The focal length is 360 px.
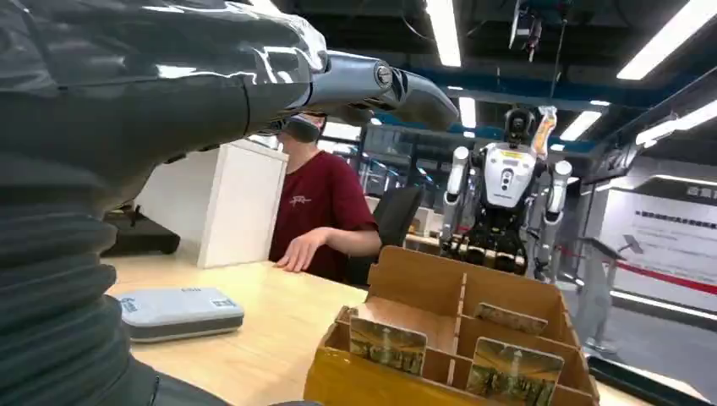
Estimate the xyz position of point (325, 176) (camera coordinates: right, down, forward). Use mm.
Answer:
(-103, -76, 963)

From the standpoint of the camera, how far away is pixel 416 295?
368 millimetres

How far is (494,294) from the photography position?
340mm

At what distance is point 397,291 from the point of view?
37.4 centimetres

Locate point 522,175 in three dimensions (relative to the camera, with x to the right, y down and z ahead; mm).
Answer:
(778, -146, 1779)

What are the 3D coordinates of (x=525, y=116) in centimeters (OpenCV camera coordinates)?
(85.9, -47.3, 191.9)

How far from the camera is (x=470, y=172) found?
6.362ft

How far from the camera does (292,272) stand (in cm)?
71.1

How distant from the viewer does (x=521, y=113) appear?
75.83 inches

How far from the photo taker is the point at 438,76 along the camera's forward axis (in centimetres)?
315.0

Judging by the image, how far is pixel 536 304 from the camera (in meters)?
0.331

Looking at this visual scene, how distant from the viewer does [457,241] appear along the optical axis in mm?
1927
